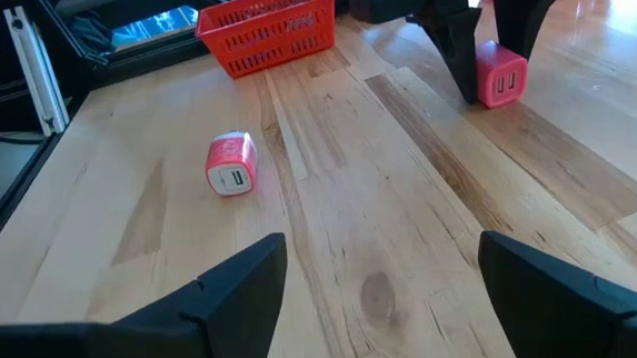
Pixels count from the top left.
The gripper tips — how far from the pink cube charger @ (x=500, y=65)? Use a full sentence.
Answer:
Measured from the fingertips, the pink cube charger @ (x=500, y=65) is 19.4cm away.
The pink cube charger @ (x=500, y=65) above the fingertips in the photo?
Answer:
Yes.
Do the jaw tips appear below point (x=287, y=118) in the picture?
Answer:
Yes.
